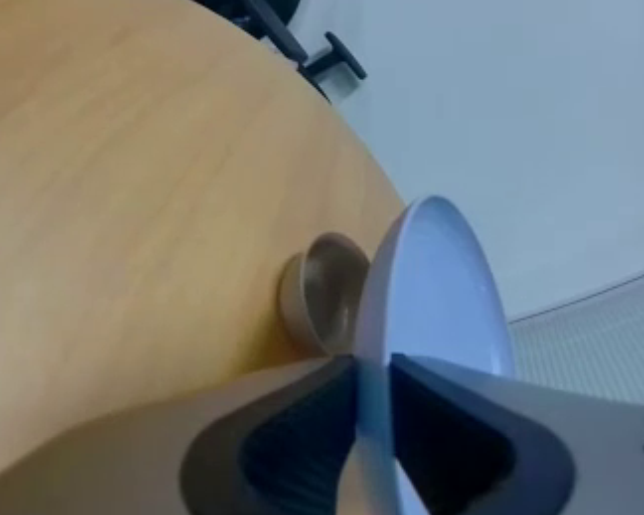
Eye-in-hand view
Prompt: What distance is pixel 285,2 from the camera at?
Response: About 88.6 centimeters.

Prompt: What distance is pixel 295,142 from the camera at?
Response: About 34.6 centimeters.

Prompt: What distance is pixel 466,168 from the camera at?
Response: About 107.8 centimeters.

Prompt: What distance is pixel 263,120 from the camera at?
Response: About 30.6 centimeters.

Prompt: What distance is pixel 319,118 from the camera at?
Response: About 41.5 centimeters.

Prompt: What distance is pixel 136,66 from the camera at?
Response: About 19.0 centimeters.

